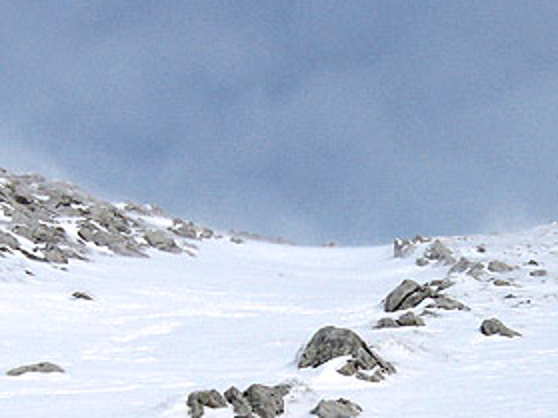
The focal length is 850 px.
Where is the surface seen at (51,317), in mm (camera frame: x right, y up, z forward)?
(-5942, -2894, 22947)

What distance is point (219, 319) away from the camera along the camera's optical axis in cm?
2360

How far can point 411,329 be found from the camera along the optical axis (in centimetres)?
1818

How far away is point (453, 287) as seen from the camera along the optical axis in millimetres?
24875

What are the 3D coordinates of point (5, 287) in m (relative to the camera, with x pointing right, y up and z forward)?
(-8.42, -2.50, 27.29)

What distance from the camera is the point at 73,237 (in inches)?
1583

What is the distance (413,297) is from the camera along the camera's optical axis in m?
22.4

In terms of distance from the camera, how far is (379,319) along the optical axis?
19.9 metres

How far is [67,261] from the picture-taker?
113ft

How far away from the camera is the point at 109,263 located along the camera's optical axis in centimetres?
3709

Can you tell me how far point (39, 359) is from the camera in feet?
56.1

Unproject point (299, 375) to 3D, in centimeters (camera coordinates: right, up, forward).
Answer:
(35, -285, 1444)
